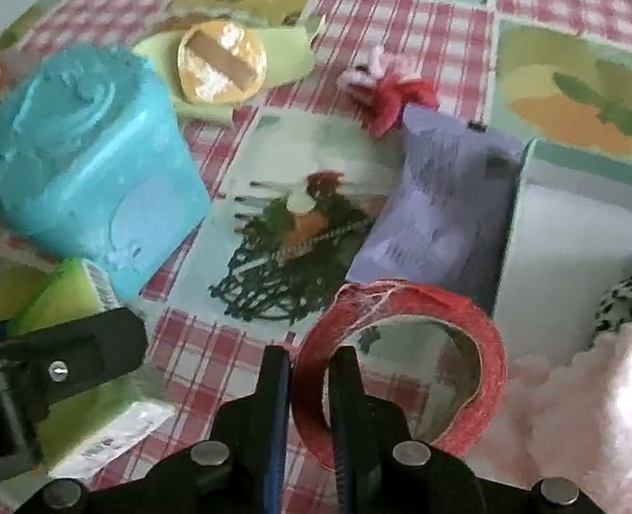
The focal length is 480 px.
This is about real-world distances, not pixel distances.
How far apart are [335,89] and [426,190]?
91 mm

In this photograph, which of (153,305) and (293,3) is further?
(293,3)

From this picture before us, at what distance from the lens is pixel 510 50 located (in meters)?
0.265

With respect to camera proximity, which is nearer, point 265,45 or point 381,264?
point 381,264

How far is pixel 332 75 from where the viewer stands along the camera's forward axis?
0.269m

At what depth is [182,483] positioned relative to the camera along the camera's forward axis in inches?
2.83

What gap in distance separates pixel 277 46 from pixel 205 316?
159 mm

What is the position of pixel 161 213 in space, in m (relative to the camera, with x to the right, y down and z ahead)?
(-0.066, -0.018, 0.199)

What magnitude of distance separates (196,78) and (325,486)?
8.39 inches

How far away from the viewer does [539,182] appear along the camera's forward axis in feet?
0.701

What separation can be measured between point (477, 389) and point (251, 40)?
0.222m

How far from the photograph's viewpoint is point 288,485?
0.576 ft

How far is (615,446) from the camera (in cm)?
11.6

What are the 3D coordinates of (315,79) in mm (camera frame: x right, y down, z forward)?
(0, -103, 269)

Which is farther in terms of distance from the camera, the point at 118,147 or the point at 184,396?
the point at 184,396

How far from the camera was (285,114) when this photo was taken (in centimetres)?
25.9

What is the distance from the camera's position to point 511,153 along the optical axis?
214 millimetres

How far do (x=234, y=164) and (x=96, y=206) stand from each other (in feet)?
0.327

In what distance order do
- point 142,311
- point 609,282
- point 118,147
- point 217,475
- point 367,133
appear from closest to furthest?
1. point 217,475
2. point 118,147
3. point 609,282
4. point 142,311
5. point 367,133

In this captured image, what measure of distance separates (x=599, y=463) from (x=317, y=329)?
0.313 feet

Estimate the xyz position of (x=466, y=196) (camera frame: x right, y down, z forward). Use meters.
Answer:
(0.067, -0.027, 0.208)

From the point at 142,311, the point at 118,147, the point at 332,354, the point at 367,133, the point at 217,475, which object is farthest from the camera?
the point at 367,133

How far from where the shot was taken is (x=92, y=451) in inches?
5.10
